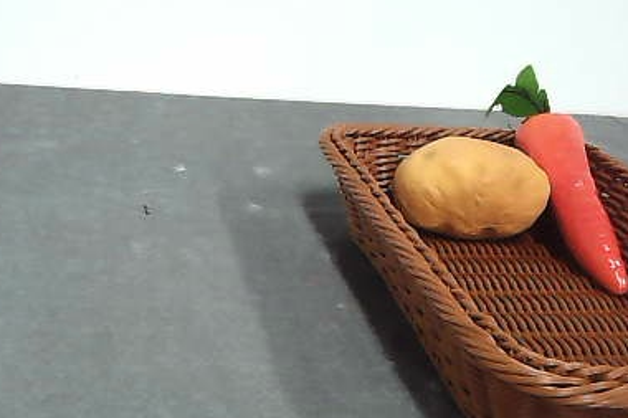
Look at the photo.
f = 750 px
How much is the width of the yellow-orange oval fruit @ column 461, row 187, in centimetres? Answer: Best guess: 5.9 cm.
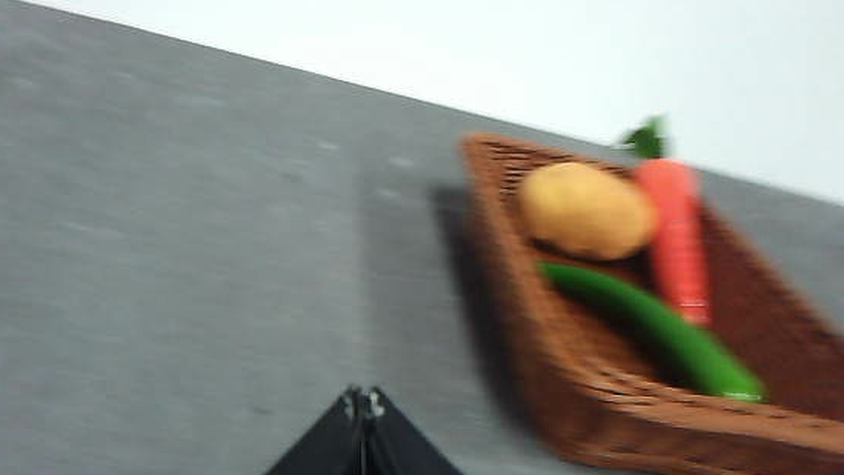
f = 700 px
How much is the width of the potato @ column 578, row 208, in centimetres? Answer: Best guess: 6.1 cm.
